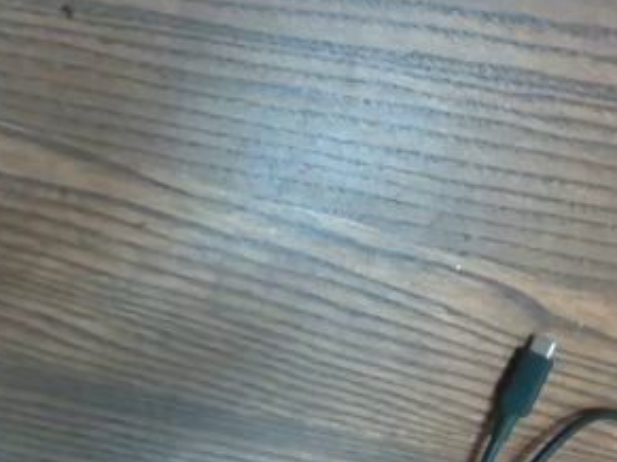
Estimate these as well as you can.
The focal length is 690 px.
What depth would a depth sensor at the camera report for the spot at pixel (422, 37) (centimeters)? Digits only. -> 23.7
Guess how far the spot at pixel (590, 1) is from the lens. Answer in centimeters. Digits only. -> 24.7
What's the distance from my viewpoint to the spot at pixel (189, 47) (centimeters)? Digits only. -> 22.4
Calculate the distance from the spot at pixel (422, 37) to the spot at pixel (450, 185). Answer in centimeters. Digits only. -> 5.1
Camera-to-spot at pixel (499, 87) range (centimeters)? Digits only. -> 24.3
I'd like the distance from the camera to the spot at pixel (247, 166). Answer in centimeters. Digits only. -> 22.9
